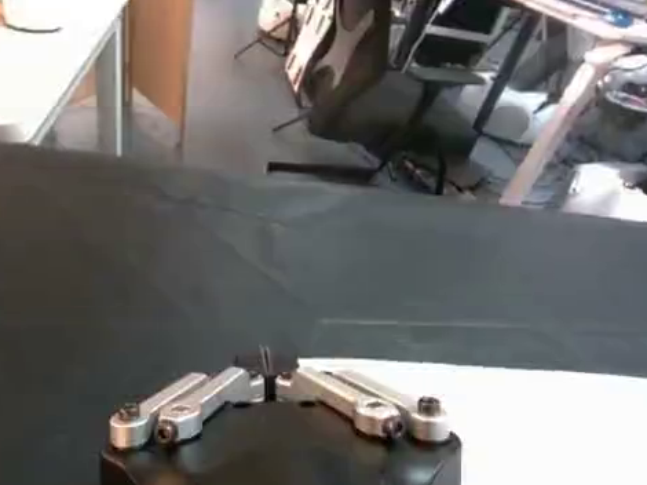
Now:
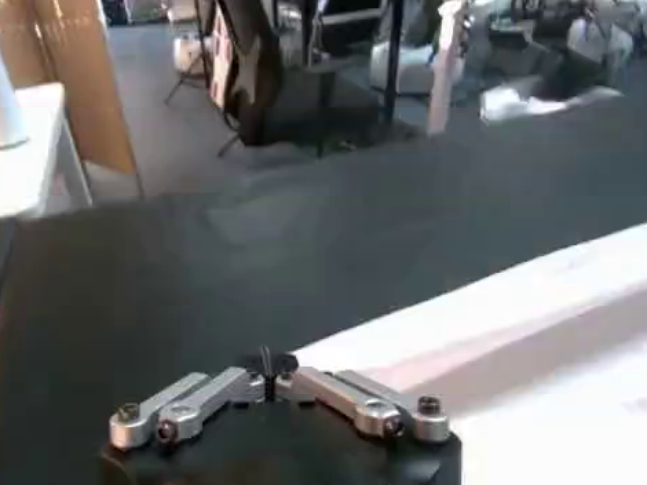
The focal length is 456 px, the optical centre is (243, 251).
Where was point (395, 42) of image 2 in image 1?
[506, 75]
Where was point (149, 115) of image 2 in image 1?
[215, 62]
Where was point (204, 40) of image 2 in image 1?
[297, 5]
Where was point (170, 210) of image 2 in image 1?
[217, 203]
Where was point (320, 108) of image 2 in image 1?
[409, 119]
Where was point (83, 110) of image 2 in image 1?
[145, 27]
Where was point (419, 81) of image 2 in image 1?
[506, 127]
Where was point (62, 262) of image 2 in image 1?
[18, 235]
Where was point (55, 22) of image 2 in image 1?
out of view
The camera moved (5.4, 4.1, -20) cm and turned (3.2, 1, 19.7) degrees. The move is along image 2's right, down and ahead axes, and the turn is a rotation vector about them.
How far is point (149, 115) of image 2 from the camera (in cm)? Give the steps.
Match in image 1: (215, 62)
Lens distortion: small
With the camera's turn undone = (215, 62) rotated by (-3.2, -1, -19.7) degrees = (151, 112)
Parallax in y = 112 − 115 = -3 px, too small to triangulate
Estimated depth ≈ 313.1 cm
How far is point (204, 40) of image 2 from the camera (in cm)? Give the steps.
Match in image 1: (297, 5)
Lens distortion: small
With the camera's turn undone = (297, 5) rotated by (-3.2, -1, -19.7) degrees = (208, 34)
Parallax in y = 34 − 40 = -6 px, too small to triangulate
Estimated depth ≈ 347.5 cm
